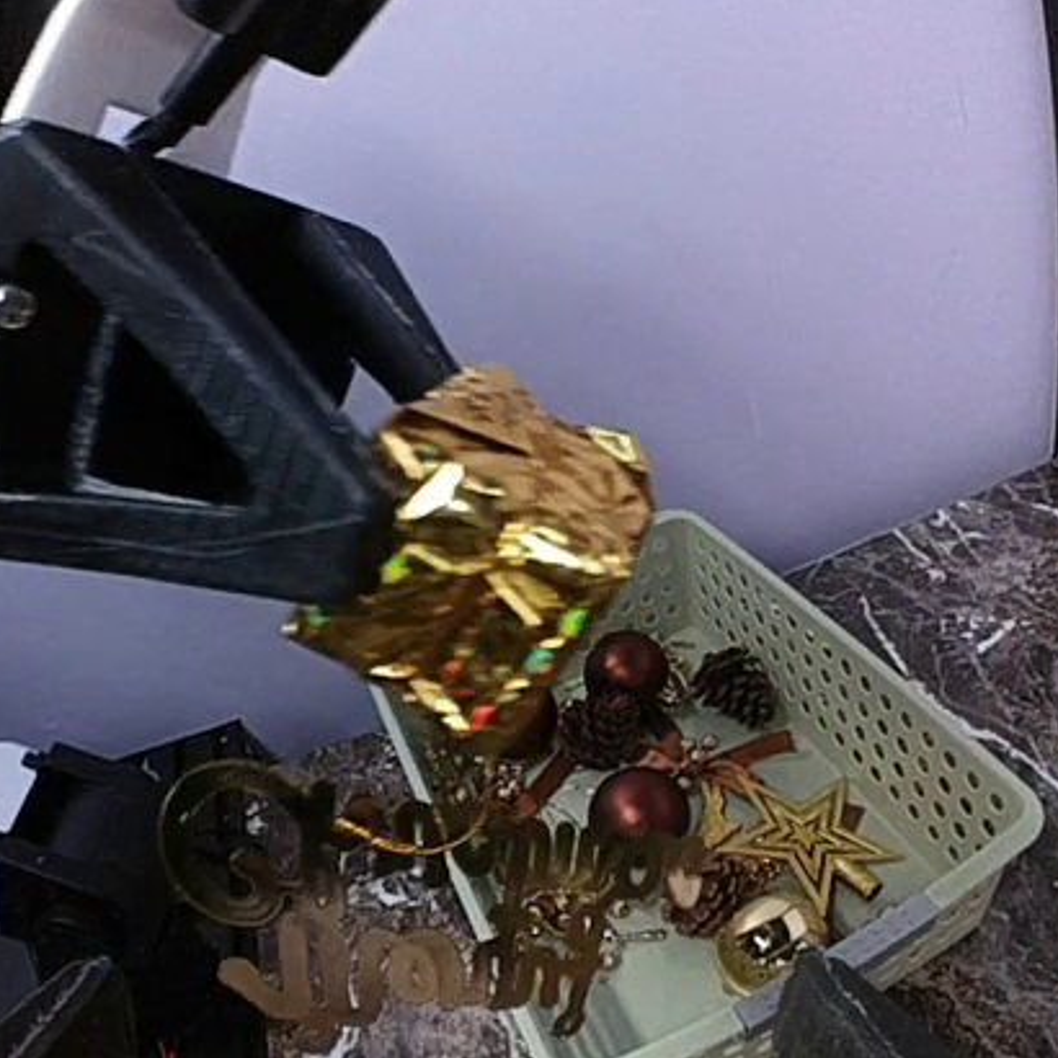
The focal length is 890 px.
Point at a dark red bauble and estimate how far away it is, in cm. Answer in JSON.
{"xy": [638, 801], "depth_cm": 38.8}
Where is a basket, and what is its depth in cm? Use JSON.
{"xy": [855, 716], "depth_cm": 38.6}
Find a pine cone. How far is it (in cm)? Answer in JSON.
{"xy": [728, 682], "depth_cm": 45.4}
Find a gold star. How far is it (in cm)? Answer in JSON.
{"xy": [803, 837], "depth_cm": 37.8}
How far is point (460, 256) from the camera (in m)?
0.471
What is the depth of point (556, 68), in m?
0.431
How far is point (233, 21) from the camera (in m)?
0.122
